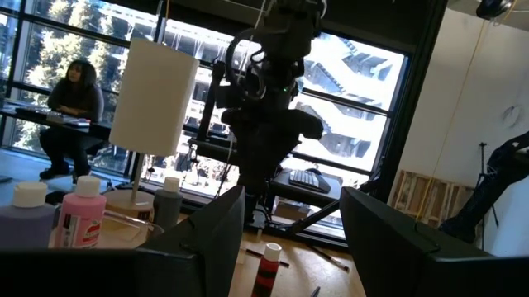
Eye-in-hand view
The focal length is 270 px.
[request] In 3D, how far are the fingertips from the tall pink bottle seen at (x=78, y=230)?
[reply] 362 millimeters
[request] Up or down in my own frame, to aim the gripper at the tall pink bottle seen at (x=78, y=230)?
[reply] down
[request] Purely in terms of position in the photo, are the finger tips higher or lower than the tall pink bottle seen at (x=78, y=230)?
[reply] higher
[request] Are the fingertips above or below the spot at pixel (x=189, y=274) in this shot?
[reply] above
